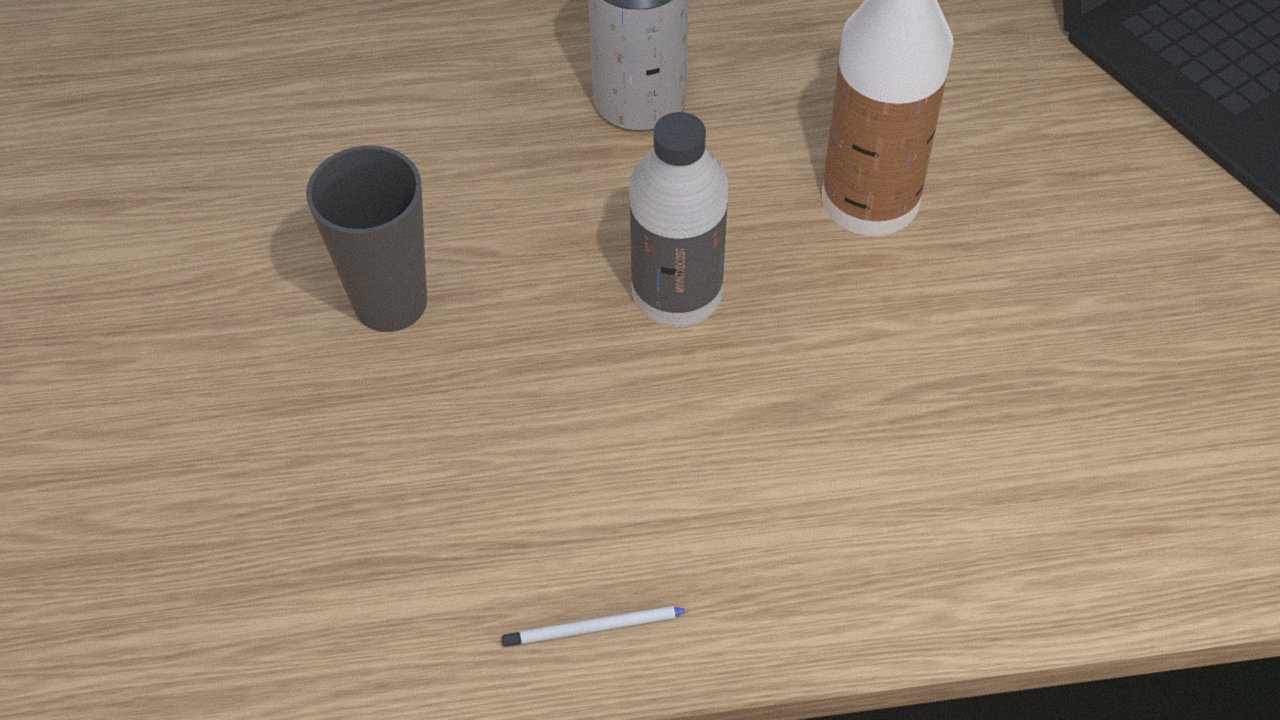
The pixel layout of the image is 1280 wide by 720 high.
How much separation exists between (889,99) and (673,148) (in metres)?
0.144

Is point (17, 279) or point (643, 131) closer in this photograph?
point (17, 279)

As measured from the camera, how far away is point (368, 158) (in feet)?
3.147

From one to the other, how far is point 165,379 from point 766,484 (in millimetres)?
381

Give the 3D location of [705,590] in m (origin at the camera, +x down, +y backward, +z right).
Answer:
(0.132, -0.911, 0.038)

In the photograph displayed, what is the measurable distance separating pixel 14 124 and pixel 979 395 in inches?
27.24

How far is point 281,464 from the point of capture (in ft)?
3.153

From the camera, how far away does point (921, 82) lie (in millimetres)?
941

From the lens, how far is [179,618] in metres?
0.904

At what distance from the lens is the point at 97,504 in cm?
94.7

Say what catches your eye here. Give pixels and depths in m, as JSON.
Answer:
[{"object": "cup", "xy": [381, 252], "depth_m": 0.938}]

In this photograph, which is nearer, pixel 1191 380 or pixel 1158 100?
pixel 1191 380

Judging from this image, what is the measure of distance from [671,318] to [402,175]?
0.191 m

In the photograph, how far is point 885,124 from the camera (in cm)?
96.8

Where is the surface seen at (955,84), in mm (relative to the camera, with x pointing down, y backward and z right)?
(-197, -1134, 225)

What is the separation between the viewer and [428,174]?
1091mm

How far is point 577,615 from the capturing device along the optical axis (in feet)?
2.962
